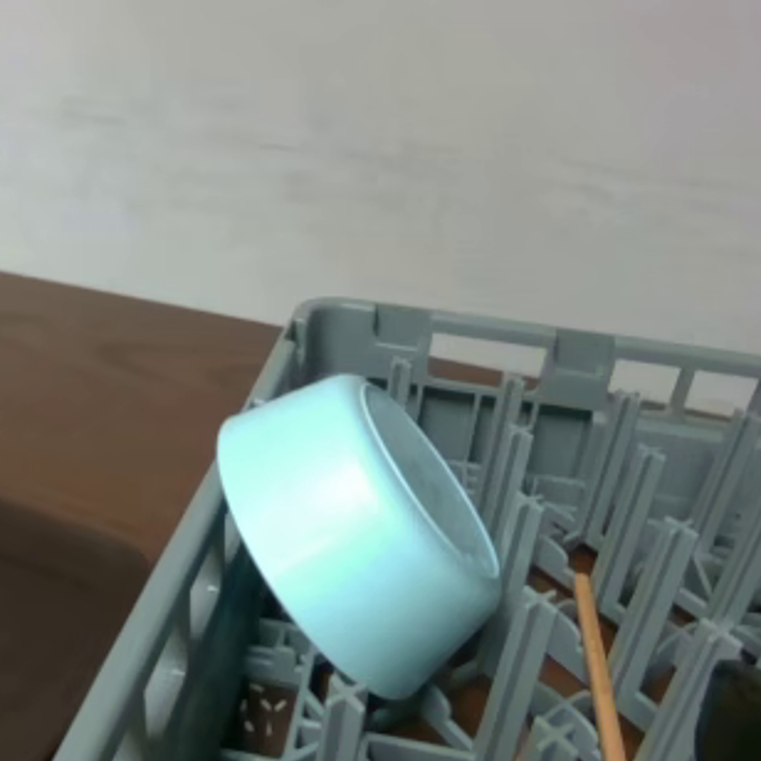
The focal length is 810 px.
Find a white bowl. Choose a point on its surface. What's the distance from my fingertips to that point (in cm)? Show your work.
Where the fingertips would meet: pixel (289, 735), depth ≈ 9.5 cm
White bowl: pixel (366, 542), depth ≈ 23.8 cm
Ahead = object depth - fingertip depth = 23.8 - 9.5 = 14.3 cm
Right of the fingertips ≈ 2.3 cm
Down from the fingertips ≈ -0.5 cm
Distance = sqrt(ahead^2 + right^2 + down^2) = sqrt(14.3^2 + 2.3^2 + (-0.5)^2) = 14.5 cm
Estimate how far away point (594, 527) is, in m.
0.404
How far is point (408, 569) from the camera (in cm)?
23.9
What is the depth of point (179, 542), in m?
0.241
